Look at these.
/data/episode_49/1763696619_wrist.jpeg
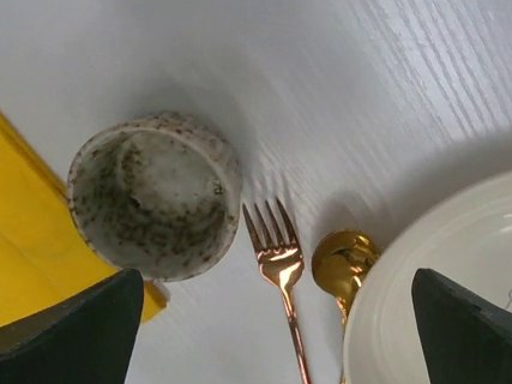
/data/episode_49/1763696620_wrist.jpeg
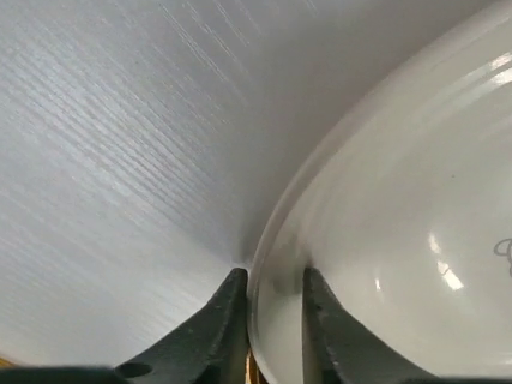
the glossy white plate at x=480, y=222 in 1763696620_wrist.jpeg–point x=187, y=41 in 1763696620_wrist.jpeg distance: 93 mm
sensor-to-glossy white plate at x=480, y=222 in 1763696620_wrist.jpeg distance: 131 mm
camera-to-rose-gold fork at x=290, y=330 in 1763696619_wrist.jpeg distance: 253 mm
